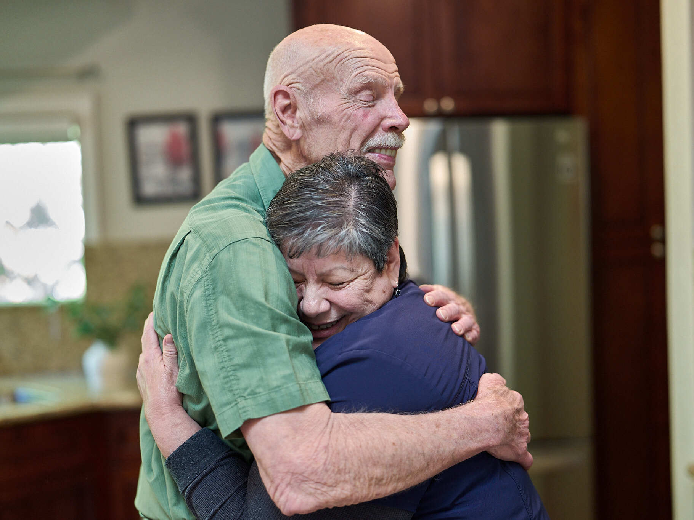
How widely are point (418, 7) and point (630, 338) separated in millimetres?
1569

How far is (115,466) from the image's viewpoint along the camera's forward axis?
2701mm

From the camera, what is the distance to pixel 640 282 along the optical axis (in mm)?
2615

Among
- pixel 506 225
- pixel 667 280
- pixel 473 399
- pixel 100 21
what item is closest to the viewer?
pixel 473 399

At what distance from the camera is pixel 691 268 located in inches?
69.0

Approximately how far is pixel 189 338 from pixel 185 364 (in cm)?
9

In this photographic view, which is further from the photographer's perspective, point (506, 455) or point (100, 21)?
point (100, 21)

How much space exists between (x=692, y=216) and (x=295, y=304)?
134cm

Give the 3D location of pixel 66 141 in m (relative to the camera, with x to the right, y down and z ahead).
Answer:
(-1.38, -0.58, 3.23)

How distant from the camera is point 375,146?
1.06 m

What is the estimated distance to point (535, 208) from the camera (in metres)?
2.45

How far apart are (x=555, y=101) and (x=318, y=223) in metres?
2.07

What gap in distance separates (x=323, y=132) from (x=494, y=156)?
4.94 ft

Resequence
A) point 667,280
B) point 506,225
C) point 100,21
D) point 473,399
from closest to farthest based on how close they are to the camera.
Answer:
1. point 473,399
2. point 667,280
3. point 506,225
4. point 100,21

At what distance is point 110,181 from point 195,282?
2.68m

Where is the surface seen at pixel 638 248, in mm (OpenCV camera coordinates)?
(1171, -47, 2610)

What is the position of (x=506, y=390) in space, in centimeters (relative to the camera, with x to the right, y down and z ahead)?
(23, 19, 93)

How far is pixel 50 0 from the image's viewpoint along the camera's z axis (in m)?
3.20

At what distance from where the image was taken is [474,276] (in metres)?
2.43

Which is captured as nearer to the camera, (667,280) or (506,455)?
(506,455)

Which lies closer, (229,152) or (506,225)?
(506,225)

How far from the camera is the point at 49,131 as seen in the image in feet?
10.6

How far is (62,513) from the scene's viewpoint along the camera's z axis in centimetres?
263
